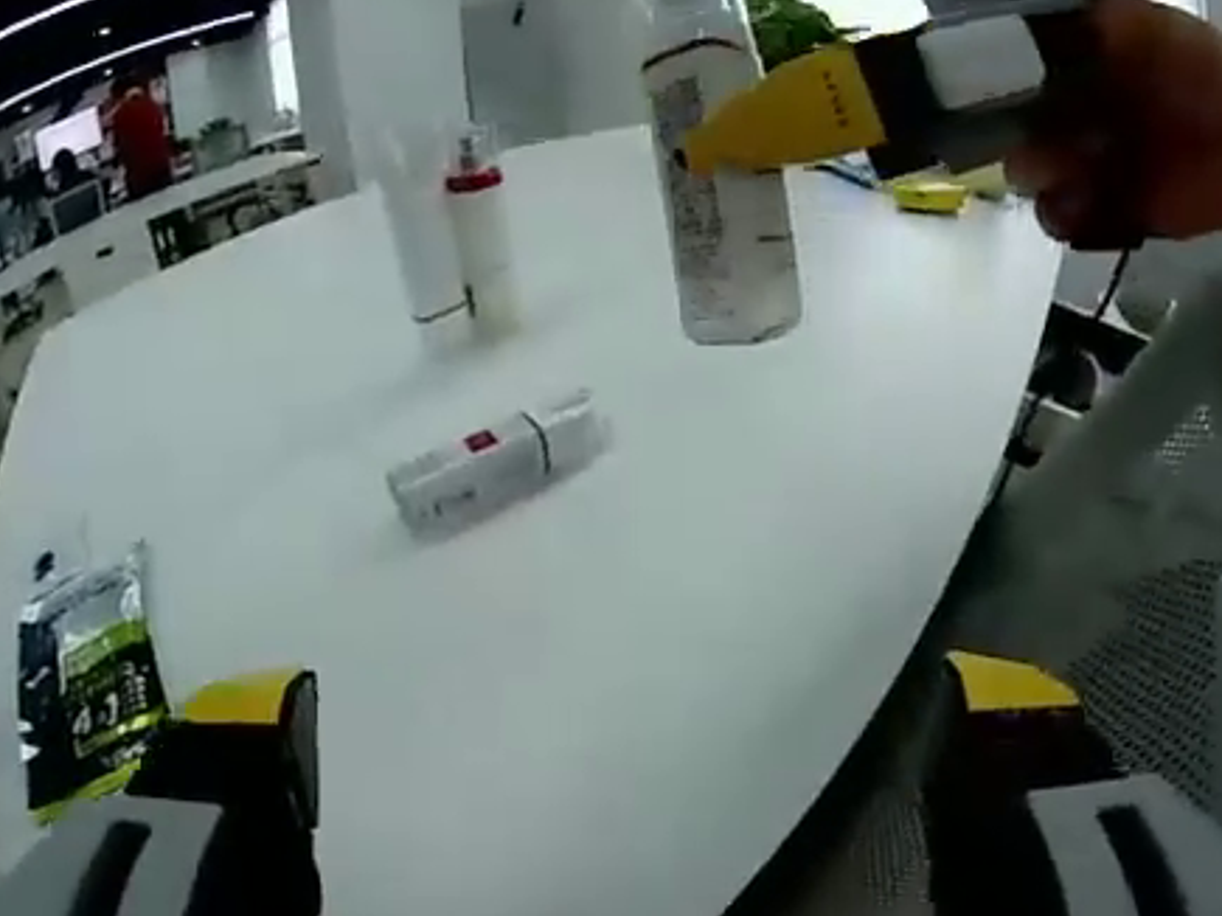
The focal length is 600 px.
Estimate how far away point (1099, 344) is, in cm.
60.2
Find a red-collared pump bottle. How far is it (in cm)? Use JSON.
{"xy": [484, 226], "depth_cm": 40.1}
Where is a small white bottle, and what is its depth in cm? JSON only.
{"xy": [495, 470], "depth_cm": 29.4}
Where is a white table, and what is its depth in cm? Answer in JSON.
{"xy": [816, 507], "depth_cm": 28.3}
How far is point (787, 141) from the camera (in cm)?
12.7
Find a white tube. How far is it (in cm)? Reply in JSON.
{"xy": [428, 226], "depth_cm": 38.2}
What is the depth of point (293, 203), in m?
3.03
